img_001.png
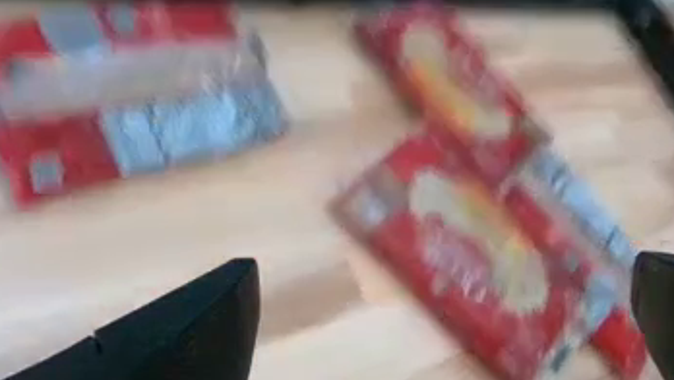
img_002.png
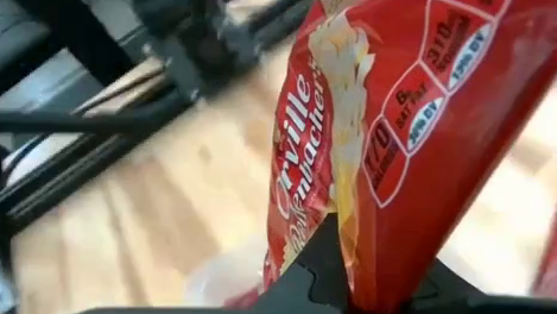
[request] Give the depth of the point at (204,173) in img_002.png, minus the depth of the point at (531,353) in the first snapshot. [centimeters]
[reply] 7.0 centimetres
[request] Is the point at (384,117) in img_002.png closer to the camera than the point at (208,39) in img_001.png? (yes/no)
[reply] yes
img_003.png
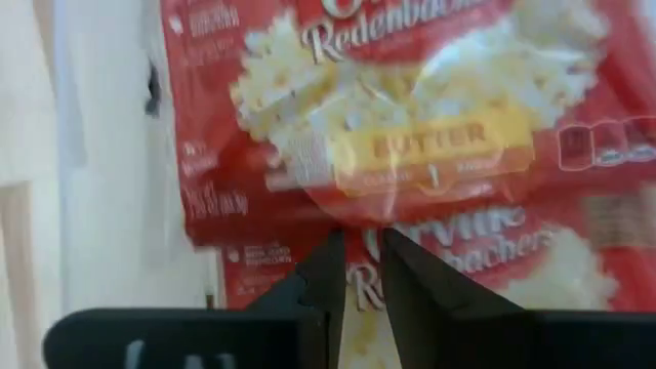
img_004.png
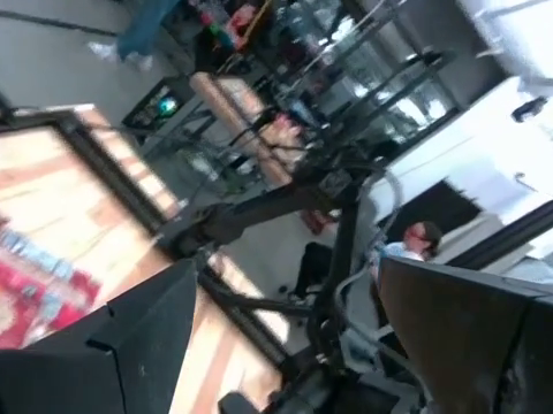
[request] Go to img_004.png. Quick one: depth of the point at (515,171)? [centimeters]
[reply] 467.7 centimetres
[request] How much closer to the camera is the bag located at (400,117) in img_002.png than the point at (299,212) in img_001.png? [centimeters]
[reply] 32.8 centimetres
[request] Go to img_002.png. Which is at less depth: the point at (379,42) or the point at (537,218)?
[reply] the point at (379,42)
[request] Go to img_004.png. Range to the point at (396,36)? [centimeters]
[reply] 455.0 centimetres
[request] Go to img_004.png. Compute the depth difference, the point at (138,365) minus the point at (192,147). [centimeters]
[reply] -325.1 centimetres
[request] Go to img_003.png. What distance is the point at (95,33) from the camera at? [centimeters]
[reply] 14.2 centimetres
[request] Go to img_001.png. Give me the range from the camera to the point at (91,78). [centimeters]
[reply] 36.0 centimetres
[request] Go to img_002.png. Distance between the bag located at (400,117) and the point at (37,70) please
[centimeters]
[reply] 83.0 centimetres
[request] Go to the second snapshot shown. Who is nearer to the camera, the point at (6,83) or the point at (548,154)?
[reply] the point at (548,154)
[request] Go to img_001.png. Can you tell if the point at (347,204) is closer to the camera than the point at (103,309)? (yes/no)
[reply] no
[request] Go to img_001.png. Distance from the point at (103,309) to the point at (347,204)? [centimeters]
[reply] 15.4 centimetres
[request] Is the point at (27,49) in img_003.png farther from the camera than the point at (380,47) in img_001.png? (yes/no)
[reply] no
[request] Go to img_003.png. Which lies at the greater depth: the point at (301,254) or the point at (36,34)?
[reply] the point at (36,34)
